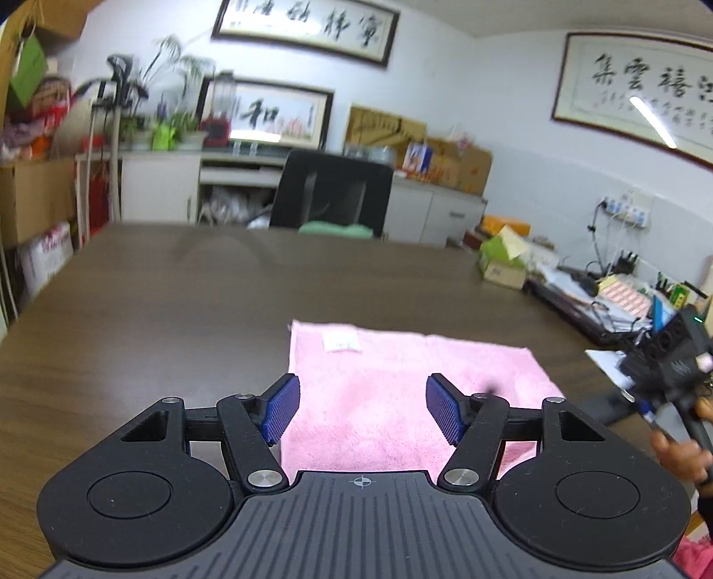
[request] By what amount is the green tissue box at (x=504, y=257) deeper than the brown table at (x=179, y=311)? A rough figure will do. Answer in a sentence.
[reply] It's 33 cm farther away.
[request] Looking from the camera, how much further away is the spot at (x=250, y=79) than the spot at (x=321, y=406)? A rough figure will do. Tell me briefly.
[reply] Close to 136 cm.
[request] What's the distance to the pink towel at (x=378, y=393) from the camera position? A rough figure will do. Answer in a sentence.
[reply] The camera is 29 cm from the pink towel at (x=378, y=393).
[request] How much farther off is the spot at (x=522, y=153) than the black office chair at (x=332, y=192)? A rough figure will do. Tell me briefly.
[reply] 41 cm farther.
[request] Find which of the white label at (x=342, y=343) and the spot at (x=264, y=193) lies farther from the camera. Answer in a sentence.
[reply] It would be the spot at (x=264, y=193).
